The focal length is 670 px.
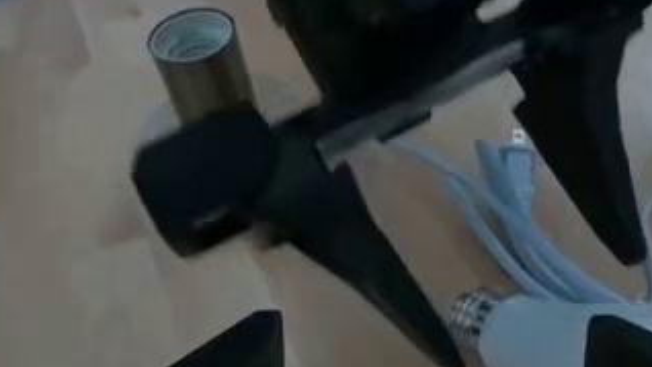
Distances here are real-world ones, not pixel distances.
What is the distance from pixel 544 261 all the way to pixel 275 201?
143 millimetres

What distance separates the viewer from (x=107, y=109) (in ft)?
1.352

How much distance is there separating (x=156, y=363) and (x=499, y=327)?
0.477 feet

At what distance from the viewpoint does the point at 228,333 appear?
0.312 feet

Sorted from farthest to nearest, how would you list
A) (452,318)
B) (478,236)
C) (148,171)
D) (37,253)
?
(37,253), (478,236), (452,318), (148,171)

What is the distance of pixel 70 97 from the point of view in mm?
425

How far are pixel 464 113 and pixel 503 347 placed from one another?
15.7 cm

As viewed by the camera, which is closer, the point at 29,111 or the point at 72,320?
the point at 72,320

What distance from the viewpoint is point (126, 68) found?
1.433 ft

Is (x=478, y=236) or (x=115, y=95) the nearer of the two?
(x=478, y=236)

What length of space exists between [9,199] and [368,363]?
0.730 ft

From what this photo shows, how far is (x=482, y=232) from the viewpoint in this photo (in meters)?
0.302

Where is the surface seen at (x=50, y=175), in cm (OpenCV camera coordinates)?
(-15.1, -0.4, 38.0)

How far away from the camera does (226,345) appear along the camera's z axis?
0.090 metres

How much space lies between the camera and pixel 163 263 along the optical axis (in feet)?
1.066

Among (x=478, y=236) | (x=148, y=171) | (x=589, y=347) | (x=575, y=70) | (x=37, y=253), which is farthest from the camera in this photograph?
(x=37, y=253)

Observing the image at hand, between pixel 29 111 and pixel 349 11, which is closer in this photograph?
pixel 349 11

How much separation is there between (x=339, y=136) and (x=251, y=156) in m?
0.029

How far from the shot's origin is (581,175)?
0.230m

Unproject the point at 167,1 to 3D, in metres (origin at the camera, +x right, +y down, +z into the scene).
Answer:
(-0.110, -0.127, 0.484)

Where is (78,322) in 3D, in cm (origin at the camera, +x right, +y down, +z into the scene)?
(-11.2, 6.4, 30.9)

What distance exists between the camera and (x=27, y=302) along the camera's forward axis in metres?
0.323

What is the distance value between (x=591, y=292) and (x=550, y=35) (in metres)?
0.111
